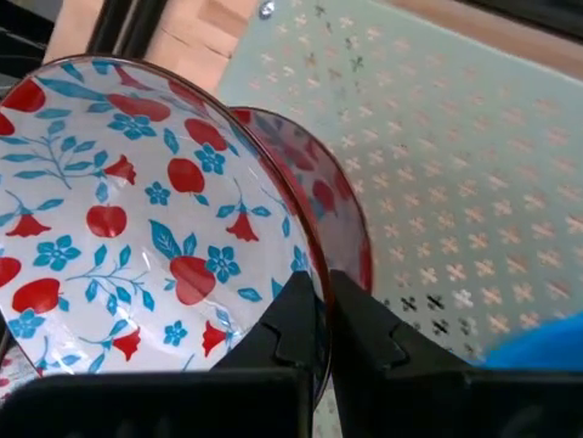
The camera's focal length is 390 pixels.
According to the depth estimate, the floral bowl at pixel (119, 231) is 153 millimeters from the camera.
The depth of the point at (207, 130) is 124 millimeters.
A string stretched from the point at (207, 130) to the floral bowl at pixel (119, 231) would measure 60 millimeters.
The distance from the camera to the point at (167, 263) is 152 millimeters.
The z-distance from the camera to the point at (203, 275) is 148 millimeters.
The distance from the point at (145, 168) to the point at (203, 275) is 45 millimeters.
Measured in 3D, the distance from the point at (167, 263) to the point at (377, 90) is 117 millimeters.
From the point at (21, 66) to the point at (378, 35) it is 869 millimeters.
